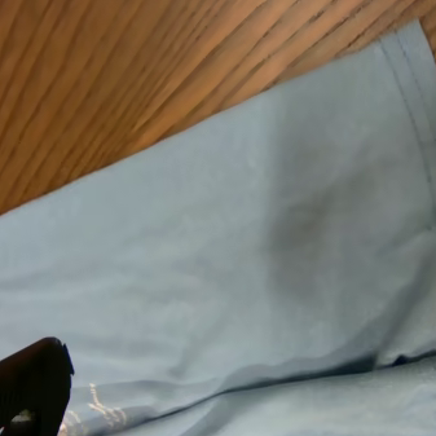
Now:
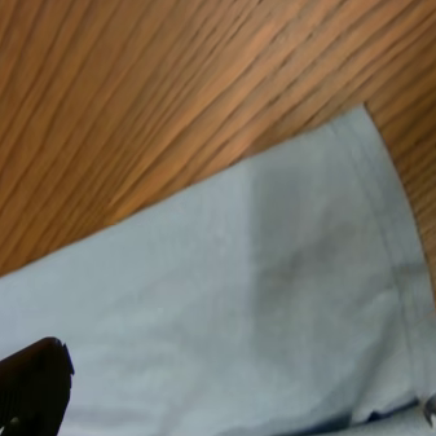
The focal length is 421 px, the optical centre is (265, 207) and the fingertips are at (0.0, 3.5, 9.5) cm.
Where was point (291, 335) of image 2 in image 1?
[319, 274]
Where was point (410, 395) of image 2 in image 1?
out of view
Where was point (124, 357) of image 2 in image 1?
[144, 289]
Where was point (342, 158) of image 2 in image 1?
[389, 83]
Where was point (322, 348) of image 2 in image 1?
[351, 289]
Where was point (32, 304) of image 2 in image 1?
[53, 234]
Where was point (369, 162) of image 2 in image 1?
[418, 88]
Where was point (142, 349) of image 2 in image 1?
[162, 282]
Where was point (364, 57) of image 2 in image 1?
out of view
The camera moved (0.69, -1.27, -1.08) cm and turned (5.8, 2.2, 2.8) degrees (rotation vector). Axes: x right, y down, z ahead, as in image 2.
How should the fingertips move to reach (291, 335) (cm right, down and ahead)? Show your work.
Match in image 1: (319, 274)
Lens distortion: small
Without the rotation = (319, 274) rotated by (-5.8, -2.2, -2.8) degrees = (308, 316)
Parallax in y = 316 - 335 = -19 px
Pixels from centre = 316 - 207 = 109 px
Depth = (focal length * move down - pixels from centre * move ahead) / parallax = (421 * (-1.27) - 109 * (-1.08)) / (-19) = (-534.67 - (-117.72)) / (-19) = -416.95 / (-19) = 21.9 cm
Right of the camera = (x - centre x) * depth / focal length = (291 - 265) * 21.9 / 421 = 1.4 cm
Down from the camera = (y - centre y) * depth / focal length = (335 - 207) * 21.9 / 421 = 6.7 cm
From the fingertips = (right, down, depth) - fingertips = (1.4, 6.7, 21.9) - (0.0, 3.5, 9.5) = (1.4, 3.2, 12.4) cm
Is that point where the fingertips would close? no
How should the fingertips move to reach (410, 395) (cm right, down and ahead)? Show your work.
Match in image 1: out of view, so can't triangulate
Depth: about 21.4 cm
Right of the camera = (x - centre x) * depth / focal length = (410 - 265) * 21.4 / 421 = 7.4 cm
Down from the camera = (y - centre y) * depth / focal length = (395 - 207) * 21.4 / 421 = 9.6 cm
From the fingertips = (right, down, depth) - fingertips = (7.4, 9.6, 21.4) - (0.0, 3.5, 9.5) = (7.4, 6.1, 11.9) cm
Is that point where the fingertips would close? no
